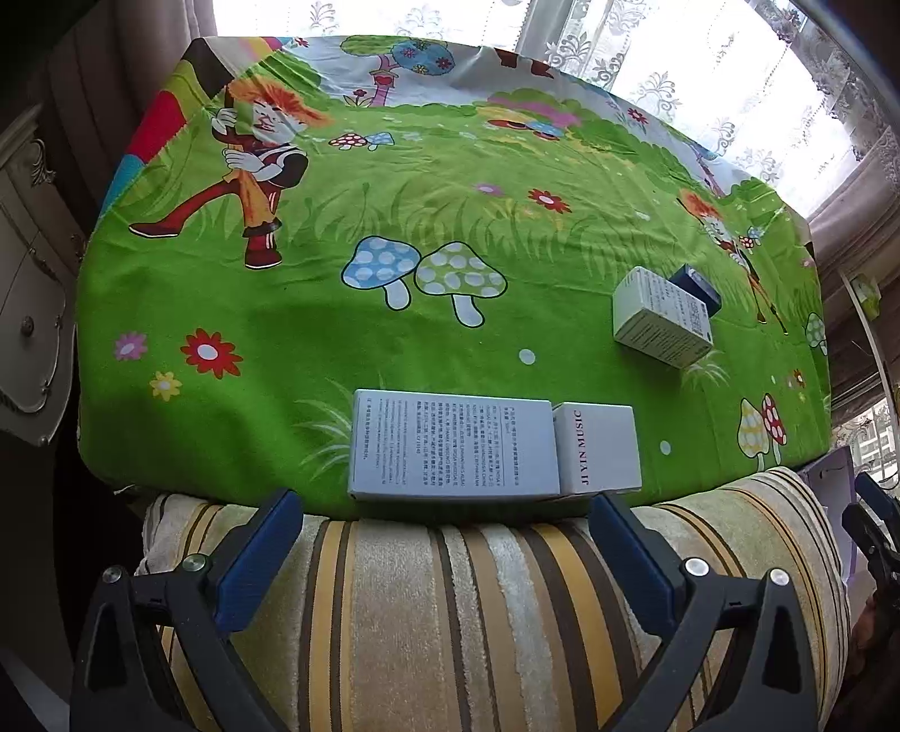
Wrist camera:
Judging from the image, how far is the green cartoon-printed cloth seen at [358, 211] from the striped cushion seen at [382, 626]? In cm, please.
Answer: about 24.9 centimetres
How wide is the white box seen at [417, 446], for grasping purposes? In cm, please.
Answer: about 4.1 centimetres
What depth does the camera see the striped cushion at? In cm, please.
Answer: about 9.2 centimetres
